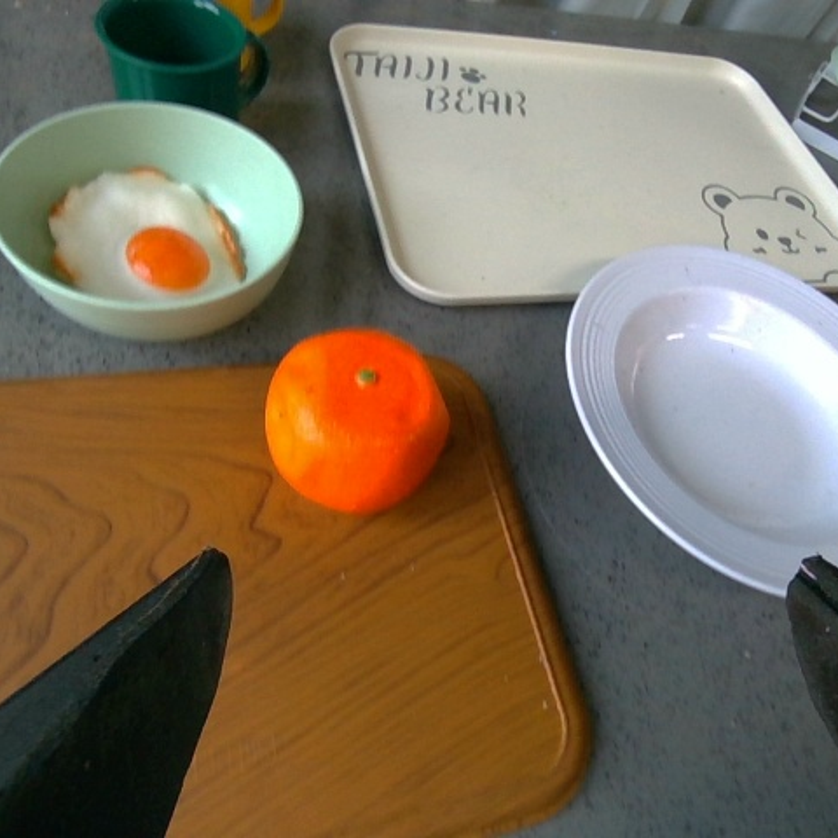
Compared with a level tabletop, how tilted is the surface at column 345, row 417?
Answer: about 14 deg
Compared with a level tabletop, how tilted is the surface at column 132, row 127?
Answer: about 68 deg
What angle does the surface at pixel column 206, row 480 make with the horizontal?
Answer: about 0 deg
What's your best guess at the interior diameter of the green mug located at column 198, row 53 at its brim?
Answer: about 0.061 m
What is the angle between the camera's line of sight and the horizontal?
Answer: about 55 deg
